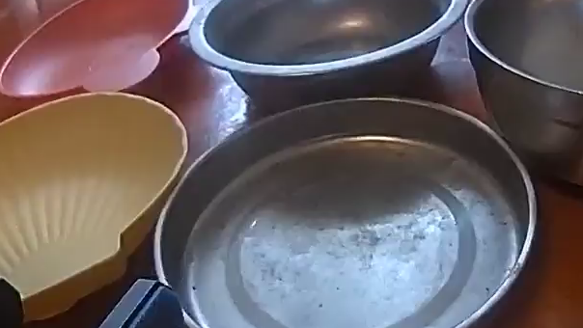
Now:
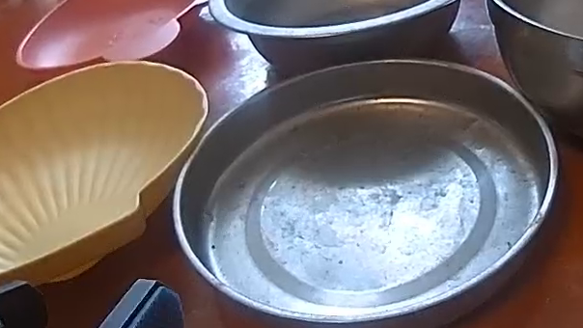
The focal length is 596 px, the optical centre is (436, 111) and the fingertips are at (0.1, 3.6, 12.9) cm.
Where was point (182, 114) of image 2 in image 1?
[161, 150]
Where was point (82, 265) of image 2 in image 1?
[64, 304]
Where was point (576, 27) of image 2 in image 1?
[557, 72]
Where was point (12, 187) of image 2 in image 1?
out of view
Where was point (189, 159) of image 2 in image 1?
[169, 199]
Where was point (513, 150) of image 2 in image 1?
[493, 191]
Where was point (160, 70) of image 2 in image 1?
[140, 103]
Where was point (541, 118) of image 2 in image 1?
[520, 161]
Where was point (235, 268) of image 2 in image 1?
[217, 311]
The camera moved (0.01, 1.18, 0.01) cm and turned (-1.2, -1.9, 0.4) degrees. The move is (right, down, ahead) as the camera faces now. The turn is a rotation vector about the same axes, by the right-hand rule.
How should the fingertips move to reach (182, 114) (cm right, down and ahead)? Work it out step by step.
In image 1: (161, 150)
Lens distortion: too large to triangulate
Depth ≈ 24.7 cm
Right of the camera ≈ -11.2 cm
Down from the camera ≈ 0.1 cm
From the fingertips = (right, down, depth) − fingertips = (-11.2, 0.1, 24.7) − (0.1, 3.6, 12.9) = (-11.3, -3.5, 11.8) cm
If I closed now, would that point be between the fingertips? no
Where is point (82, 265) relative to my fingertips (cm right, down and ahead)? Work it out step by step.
In image 1: (64, 304)
Lens distortion: too large to triangulate
Depth ≈ 18.0 cm
Right of the camera ≈ -12.6 cm
Down from the camera ≈ 5.5 cm
From the fingertips = (right, down, depth) − fingertips = (-12.6, 5.5, 18.0) − (0.1, 3.6, 12.9) = (-12.7, 1.9, 5.1) cm
If I closed now, would that point be between the fingertips? no
